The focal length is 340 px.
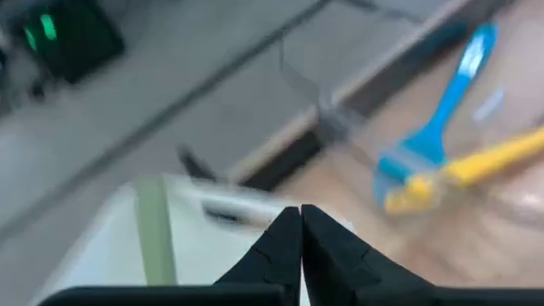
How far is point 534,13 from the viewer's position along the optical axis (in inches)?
12.08

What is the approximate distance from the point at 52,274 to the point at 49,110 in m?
1.295

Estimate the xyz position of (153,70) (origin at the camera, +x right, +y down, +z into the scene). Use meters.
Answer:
(-0.758, -0.525, 2.178)

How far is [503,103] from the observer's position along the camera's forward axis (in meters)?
0.258

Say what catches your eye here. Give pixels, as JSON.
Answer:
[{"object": "white tray", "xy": [174, 254]}]

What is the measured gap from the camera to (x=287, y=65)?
70.21 inches

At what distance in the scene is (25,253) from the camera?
61.02 inches

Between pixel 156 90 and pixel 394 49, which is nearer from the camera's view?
pixel 394 49

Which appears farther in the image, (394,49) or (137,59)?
(137,59)

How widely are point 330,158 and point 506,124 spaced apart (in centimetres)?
13.0

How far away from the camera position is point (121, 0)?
113.84 inches

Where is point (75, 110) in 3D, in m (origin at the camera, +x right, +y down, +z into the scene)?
(-1.261, -0.272, 2.173)

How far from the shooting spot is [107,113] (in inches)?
80.33

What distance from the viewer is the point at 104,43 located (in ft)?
7.672

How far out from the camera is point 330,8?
1982 mm

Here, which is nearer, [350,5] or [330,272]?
[330,272]

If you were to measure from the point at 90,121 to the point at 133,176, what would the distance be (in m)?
0.667

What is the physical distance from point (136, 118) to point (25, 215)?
74.2 centimetres
